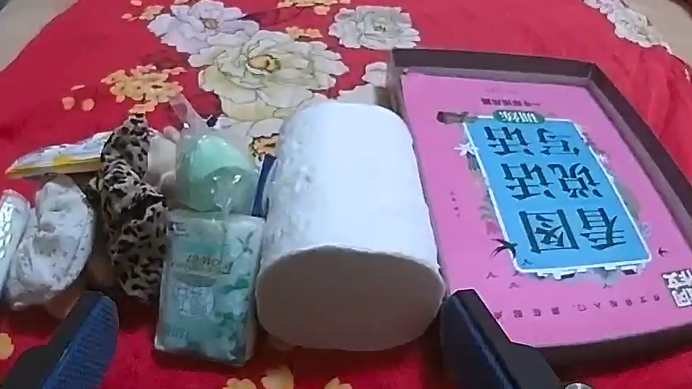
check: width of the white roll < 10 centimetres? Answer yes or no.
yes

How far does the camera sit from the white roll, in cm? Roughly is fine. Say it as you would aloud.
twenty-one centimetres

